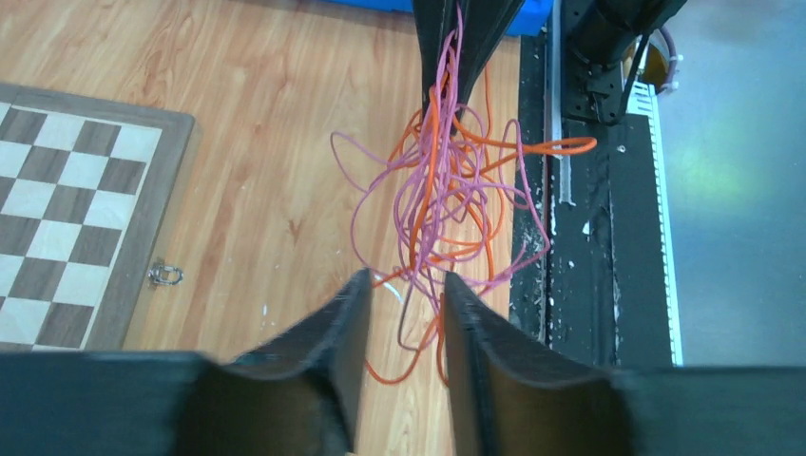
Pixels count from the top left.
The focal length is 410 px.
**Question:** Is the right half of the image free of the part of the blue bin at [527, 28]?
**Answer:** No

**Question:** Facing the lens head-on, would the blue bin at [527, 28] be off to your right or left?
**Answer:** Left

